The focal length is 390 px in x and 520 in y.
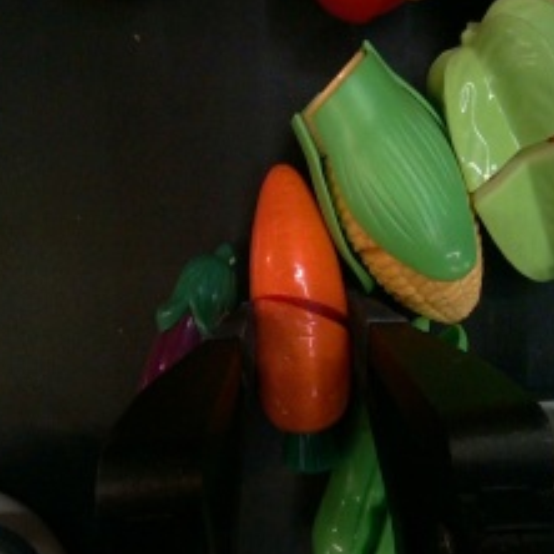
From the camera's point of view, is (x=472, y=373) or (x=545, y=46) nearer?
(x=472, y=373)

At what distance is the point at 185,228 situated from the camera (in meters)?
0.161

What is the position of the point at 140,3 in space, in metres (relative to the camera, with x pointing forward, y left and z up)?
(0.156, 0.054, 0.082)

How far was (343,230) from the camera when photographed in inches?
5.34

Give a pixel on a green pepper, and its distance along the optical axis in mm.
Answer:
[525,131], 117 mm

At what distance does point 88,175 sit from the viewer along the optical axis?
0.160m

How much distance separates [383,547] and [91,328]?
0.428 ft

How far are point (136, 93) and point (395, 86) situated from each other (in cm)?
10.1

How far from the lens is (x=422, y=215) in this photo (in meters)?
0.119

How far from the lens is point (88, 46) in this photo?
0.516 feet

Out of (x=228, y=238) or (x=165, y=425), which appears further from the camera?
(x=228, y=238)

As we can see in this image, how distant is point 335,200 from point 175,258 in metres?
0.070

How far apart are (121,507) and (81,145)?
12.5 centimetres

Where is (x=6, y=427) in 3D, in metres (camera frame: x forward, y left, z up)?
(0.167, 0.115, -0.048)

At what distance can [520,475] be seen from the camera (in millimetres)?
70

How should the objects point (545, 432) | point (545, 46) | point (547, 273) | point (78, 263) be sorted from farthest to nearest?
point (78, 263)
point (547, 273)
point (545, 46)
point (545, 432)

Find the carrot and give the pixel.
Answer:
[295, 293]

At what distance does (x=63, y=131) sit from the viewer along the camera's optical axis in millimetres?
159

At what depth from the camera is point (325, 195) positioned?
0.134 m
